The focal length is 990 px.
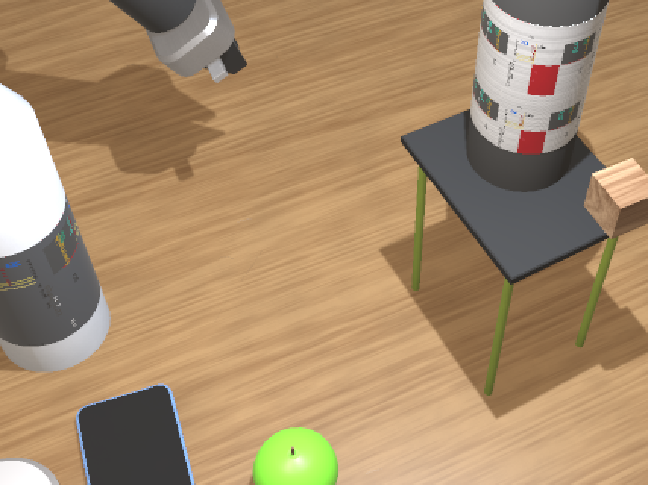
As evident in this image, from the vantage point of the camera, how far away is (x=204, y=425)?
0.792 metres

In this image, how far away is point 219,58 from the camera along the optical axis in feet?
2.542

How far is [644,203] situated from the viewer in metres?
0.637

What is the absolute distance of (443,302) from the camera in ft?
2.794

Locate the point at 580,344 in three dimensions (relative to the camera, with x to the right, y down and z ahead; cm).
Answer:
(21.5, 8.6, 81.5)

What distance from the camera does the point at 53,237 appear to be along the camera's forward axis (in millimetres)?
722

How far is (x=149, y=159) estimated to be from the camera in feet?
3.161

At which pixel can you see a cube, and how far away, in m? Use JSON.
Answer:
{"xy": [621, 197], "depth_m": 0.633}

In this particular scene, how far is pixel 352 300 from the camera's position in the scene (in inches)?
33.73

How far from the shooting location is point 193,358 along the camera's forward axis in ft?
2.721

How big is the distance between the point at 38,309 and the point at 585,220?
15.92 inches

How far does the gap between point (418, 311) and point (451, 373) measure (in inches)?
2.61

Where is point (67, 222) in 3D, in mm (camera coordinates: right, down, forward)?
(-183, -15, 736)
